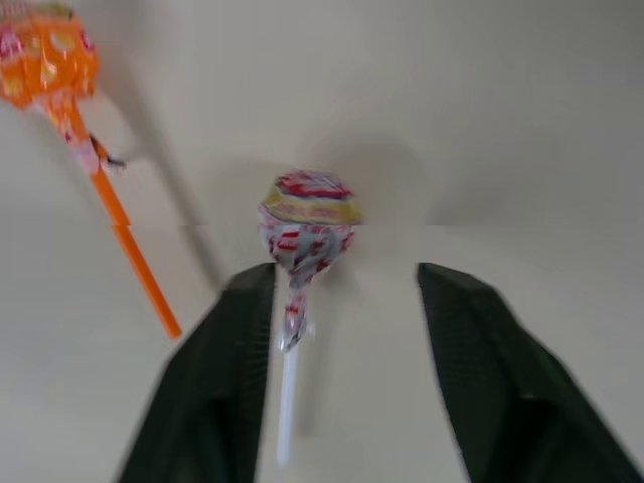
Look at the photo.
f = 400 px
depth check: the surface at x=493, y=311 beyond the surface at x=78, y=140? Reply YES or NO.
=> NO
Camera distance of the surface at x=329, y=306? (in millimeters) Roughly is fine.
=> 125
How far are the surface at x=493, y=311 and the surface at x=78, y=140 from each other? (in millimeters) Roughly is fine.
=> 116
